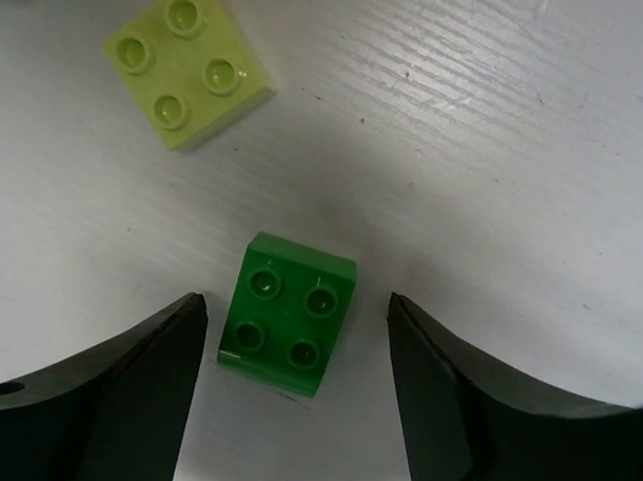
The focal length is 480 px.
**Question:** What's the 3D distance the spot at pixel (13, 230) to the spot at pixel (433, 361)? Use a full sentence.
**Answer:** The spot at pixel (13, 230) and the spot at pixel (433, 361) are 137 millimeters apart.

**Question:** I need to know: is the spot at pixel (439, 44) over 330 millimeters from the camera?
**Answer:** No

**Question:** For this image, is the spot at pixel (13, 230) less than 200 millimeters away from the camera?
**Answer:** Yes

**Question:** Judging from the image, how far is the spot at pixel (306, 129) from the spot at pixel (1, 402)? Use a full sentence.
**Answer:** The straight-line distance between the spot at pixel (306, 129) and the spot at pixel (1, 402) is 101 millimeters.

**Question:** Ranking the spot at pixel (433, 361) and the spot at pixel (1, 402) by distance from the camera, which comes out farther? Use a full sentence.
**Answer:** Looking at the spot at pixel (433, 361) and the spot at pixel (1, 402), the one further back is the spot at pixel (433, 361).

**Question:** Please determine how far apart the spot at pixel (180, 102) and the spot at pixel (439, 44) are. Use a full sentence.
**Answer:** The real-world distance between the spot at pixel (180, 102) and the spot at pixel (439, 44) is approximately 71 millimeters.

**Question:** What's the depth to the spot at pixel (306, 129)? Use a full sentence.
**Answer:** Along the camera's viewing axis, the spot at pixel (306, 129) is 139 millimeters out.

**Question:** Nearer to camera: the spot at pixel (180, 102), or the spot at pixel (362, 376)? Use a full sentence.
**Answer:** Of the two, the spot at pixel (180, 102) and the spot at pixel (362, 376), the one nearest the camera is the spot at pixel (180, 102).

